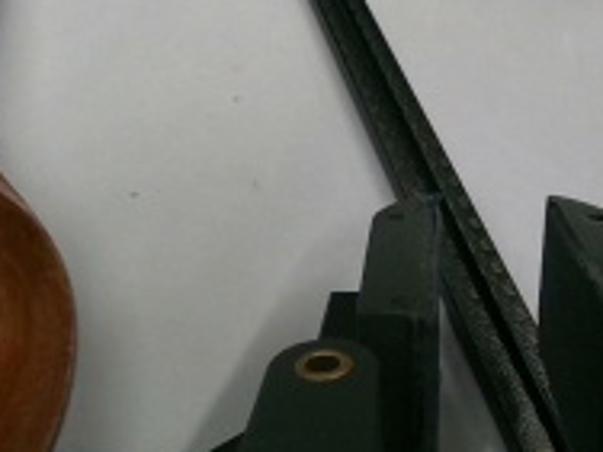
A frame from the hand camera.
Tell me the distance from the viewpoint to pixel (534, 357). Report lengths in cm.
About 10.3 centimetres from the camera.
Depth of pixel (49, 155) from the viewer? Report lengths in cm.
I'd say 14.1 centimetres.
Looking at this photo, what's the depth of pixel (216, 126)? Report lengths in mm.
About 146 millimetres.
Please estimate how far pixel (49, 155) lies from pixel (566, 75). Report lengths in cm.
11.3 centimetres or so.
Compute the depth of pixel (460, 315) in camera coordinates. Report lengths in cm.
Maybe 10.9 centimetres.
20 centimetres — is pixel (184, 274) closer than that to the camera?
yes
